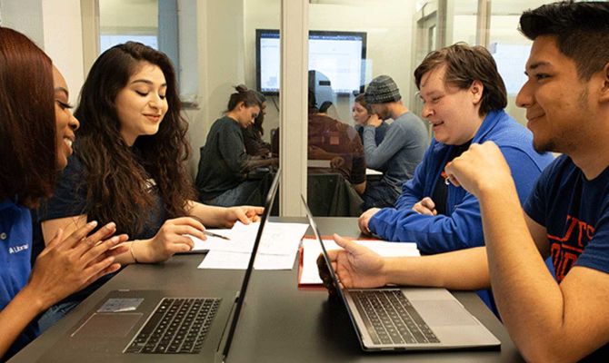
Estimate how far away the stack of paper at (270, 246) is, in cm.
153.3
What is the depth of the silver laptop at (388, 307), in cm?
97.4
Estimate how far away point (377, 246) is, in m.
1.412
